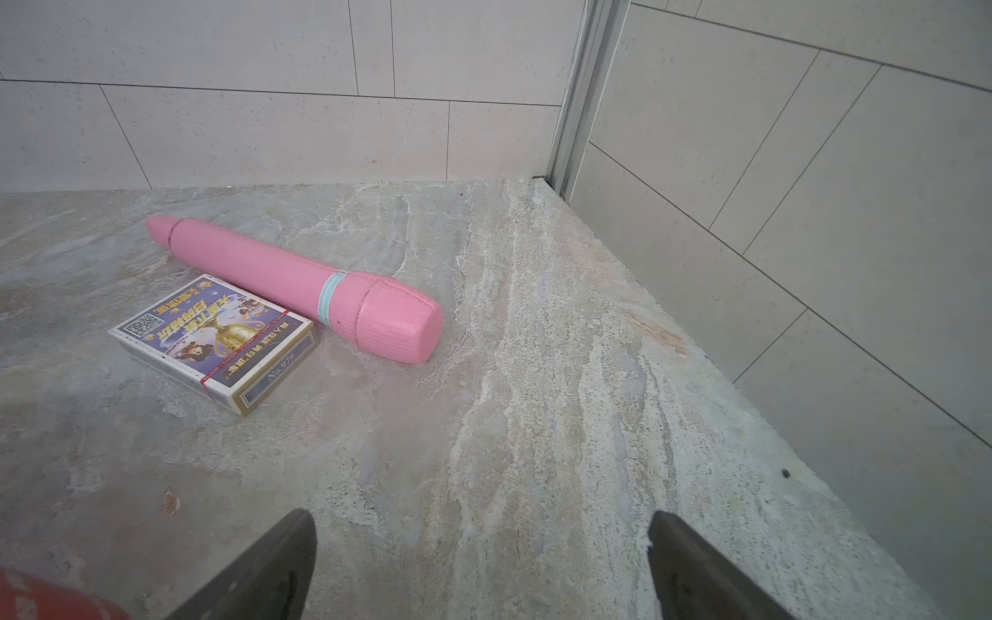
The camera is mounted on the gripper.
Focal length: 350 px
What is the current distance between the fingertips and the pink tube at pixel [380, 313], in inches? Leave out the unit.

5.1

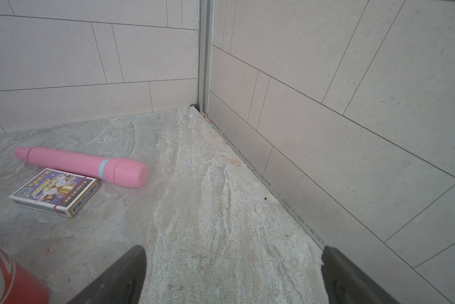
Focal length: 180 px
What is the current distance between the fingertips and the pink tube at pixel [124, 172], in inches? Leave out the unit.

10.7

